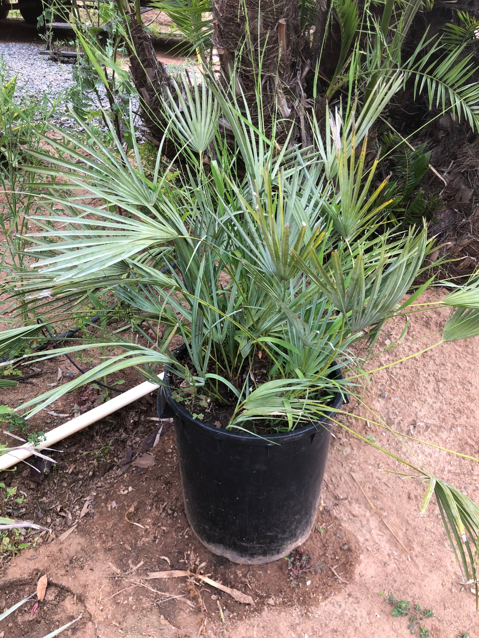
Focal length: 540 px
<question>Quick check: width of the black plastic nursery pot (m)? Reply in plain English.</question>
<answer>About 0.42 m across.</answer>
<question>longest dimension the small twig on ground at (207, 580)
I need it in m. Reply in plain English.</question>
<answer>Around 0.26 m, longest side.</answer>
<question>How distant is the black plastic nursery pot at (250, 485) from the black irrigation hose at (74, 363) (m)? Reply in plain English.</question>
<answer>approx 0.62 m</answer>
<question>please estimate depth for the black plastic nursery pot
I need it in m. Reply in plain English.</question>
<answer>I'd say 1.19 m.</answer>
<question>please estimate depth for the black irrigation hose at (74, 363)
I need it in m. Reply in plain English.</question>
<answer>The camera is 1.50 m from the black irrigation hose at (74, 363).</answer>
